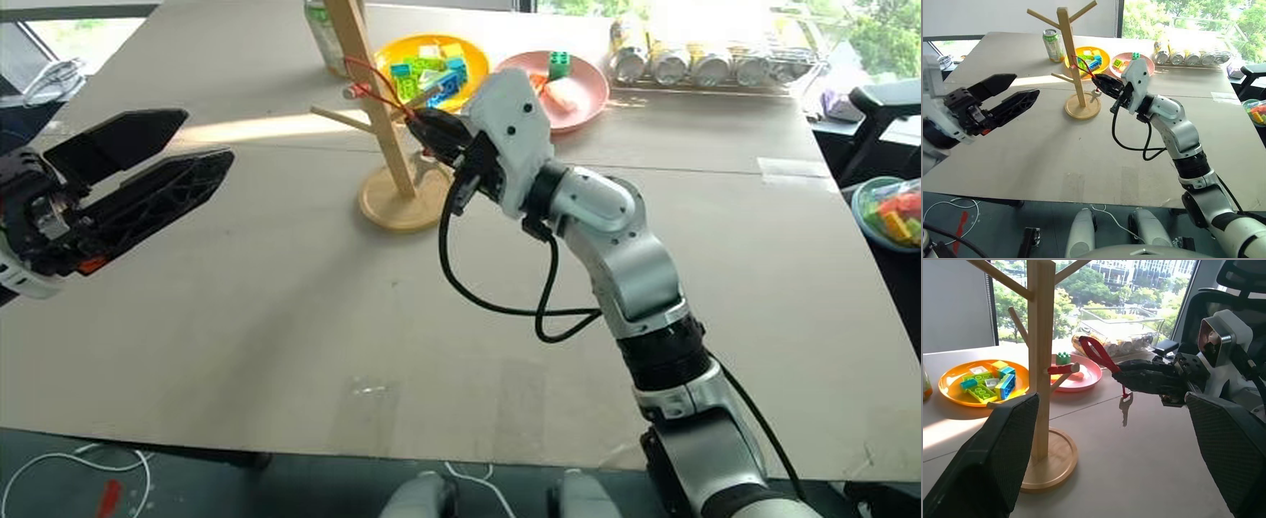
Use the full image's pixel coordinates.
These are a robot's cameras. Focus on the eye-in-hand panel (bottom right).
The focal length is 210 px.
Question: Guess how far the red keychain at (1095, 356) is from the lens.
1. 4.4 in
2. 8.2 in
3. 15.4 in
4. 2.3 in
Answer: 2

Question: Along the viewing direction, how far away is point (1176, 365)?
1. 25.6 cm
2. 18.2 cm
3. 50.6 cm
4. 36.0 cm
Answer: 1

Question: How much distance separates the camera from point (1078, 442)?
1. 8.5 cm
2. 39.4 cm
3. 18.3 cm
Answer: 2

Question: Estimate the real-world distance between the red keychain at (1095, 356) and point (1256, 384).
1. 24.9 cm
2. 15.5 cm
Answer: 2

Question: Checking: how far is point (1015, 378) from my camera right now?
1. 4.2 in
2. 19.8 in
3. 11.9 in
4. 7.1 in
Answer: 2

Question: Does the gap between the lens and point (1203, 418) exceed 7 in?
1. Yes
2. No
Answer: 2

